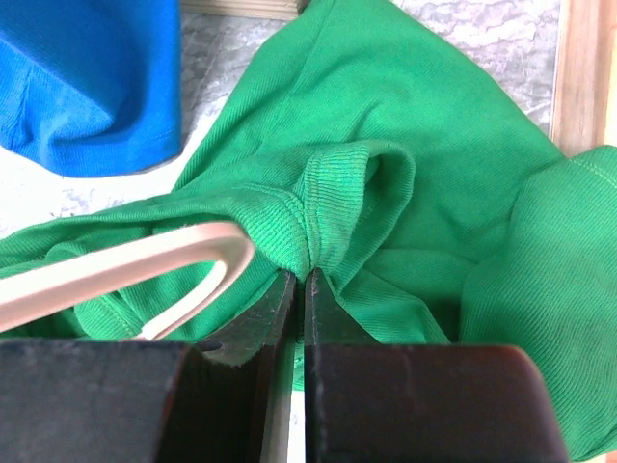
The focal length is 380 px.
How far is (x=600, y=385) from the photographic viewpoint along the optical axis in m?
0.166

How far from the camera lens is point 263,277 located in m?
0.204

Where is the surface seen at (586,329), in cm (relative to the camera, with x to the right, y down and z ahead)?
(12.4, 4.6, 17.2)

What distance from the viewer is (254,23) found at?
0.239m

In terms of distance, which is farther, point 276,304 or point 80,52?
point 80,52

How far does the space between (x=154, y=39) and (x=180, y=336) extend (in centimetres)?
16.4

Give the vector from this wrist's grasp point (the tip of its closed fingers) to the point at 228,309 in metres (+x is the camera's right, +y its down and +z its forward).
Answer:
(-0.044, 0.026, 0.062)

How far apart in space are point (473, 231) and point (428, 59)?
0.336 ft

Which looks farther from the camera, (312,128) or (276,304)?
(312,128)

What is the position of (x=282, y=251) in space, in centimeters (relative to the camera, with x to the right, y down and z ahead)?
(-1.1, 0.8, 13.1)

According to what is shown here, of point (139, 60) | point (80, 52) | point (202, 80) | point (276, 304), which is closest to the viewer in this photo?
point (276, 304)

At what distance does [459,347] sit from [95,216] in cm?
22.5

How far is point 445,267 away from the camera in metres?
0.219

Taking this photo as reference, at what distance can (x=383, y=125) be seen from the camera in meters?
0.221

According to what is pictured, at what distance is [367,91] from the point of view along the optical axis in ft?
0.720

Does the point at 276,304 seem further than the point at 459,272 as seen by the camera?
No

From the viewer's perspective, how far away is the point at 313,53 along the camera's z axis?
0.211 meters

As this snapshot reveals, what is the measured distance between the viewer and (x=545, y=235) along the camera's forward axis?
0.177 metres

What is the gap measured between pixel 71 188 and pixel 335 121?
0.180m

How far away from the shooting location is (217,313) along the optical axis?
0.212m

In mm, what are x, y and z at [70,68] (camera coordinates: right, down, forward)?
(-122, -80, 187)

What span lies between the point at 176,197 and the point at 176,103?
0.183 feet

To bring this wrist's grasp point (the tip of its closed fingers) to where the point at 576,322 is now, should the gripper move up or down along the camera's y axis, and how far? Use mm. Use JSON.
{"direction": "down", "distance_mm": 24}

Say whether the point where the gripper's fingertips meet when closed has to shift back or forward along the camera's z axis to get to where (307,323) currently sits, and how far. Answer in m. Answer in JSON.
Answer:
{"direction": "back", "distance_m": 0.057}

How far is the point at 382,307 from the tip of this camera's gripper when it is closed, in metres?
0.077

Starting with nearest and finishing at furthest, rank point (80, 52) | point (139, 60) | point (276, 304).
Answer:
point (276, 304), point (80, 52), point (139, 60)
